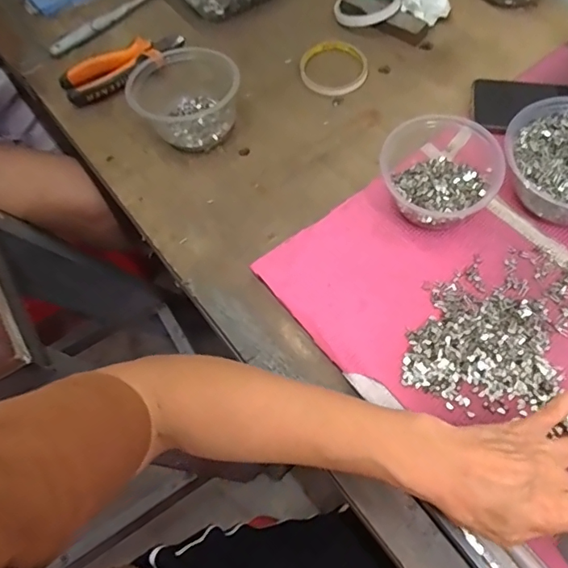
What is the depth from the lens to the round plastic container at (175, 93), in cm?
56.2
